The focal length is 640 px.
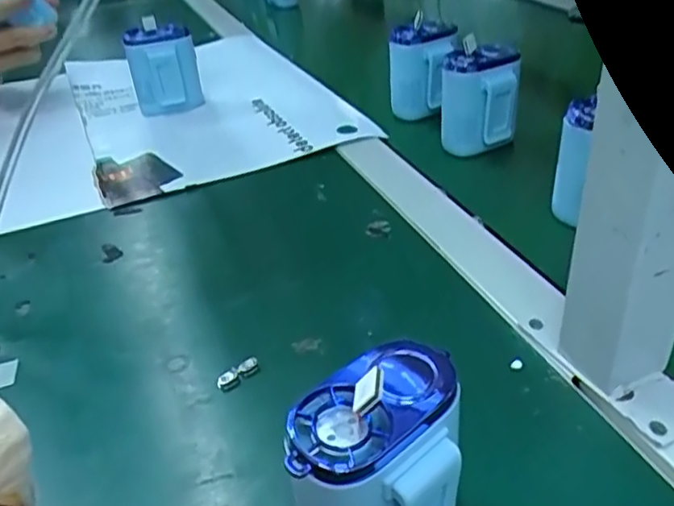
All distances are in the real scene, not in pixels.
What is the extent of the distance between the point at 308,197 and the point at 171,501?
27.0 centimetres

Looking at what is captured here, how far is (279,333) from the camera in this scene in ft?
1.246

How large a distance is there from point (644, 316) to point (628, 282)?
2.6cm

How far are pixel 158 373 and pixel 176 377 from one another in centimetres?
1.6

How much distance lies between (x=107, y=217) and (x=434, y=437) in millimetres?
372

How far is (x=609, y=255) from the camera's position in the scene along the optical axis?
28.1 centimetres

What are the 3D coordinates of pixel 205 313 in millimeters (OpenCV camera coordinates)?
(-83, 38, 402)

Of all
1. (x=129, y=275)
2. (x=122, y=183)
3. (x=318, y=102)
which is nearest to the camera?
(x=129, y=275)

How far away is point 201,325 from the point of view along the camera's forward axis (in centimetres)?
39.0

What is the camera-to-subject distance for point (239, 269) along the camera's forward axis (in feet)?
1.442

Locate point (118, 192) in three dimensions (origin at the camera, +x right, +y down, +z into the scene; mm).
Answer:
(-191, -53, 559)

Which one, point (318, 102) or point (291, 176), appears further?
point (318, 102)

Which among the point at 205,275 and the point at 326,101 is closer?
the point at 205,275

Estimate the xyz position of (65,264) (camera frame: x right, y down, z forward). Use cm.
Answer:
(-19.4, 0.8, 45.8)

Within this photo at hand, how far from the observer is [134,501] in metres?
0.291

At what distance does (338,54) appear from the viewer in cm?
128.4

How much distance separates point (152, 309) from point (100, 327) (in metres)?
0.033

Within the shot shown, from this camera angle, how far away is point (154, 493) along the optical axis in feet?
0.958

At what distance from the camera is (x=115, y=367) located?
37.3 cm

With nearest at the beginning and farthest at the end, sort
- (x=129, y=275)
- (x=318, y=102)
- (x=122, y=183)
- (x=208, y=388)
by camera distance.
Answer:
(x=208, y=388) < (x=129, y=275) < (x=122, y=183) < (x=318, y=102)

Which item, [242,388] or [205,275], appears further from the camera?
[205,275]

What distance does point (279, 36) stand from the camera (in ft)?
3.402

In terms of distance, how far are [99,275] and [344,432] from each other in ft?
0.931
